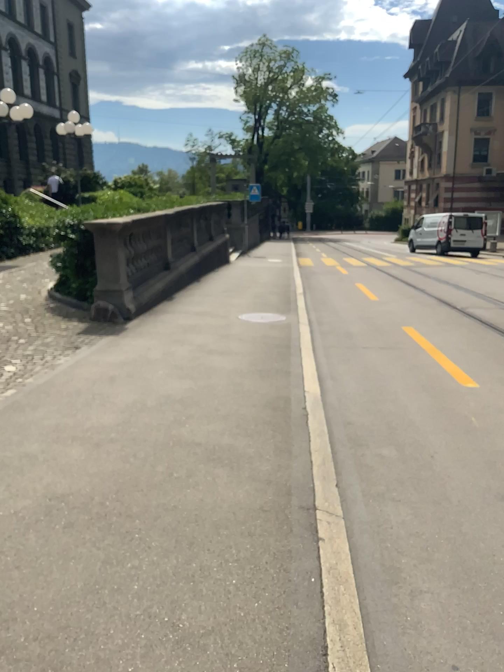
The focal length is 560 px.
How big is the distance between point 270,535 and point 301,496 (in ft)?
1.43

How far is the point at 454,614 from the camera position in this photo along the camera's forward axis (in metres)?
2.16

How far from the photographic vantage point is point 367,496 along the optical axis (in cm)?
309

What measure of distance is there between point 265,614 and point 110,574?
2.11 feet

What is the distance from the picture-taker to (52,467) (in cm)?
318

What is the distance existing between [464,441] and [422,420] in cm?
39

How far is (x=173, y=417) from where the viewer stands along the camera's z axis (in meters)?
3.96

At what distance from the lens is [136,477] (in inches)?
121

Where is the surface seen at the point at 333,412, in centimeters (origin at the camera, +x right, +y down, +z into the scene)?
(63, 64, 425)

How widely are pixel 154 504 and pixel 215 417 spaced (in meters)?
1.24

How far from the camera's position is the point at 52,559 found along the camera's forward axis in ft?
7.64

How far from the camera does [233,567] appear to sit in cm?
230

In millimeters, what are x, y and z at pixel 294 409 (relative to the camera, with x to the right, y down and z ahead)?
(327, 613, 4242)

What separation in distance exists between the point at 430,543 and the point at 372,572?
15.5 inches

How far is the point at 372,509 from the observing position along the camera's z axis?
2.94 m

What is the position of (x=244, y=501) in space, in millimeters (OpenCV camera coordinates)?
(-35, 880, 2848)

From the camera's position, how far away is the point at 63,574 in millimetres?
2227

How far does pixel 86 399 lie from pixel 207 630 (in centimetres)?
272
